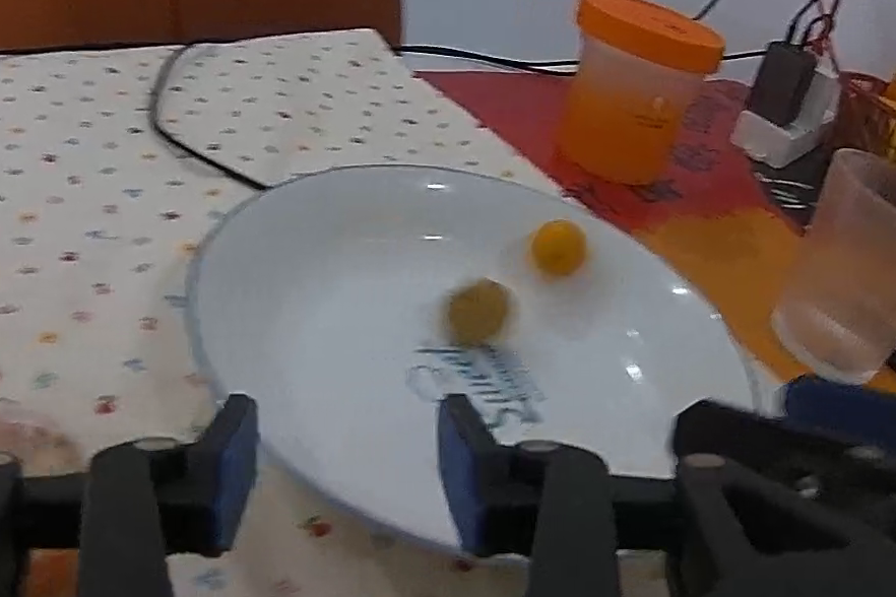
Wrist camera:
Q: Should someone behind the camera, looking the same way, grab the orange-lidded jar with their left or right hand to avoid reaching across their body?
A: right
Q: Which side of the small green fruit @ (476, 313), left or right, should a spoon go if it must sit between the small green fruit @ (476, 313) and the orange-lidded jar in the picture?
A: right
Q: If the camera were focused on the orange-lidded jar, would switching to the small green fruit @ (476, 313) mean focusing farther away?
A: no
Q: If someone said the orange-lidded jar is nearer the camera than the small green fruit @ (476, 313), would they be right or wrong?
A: wrong
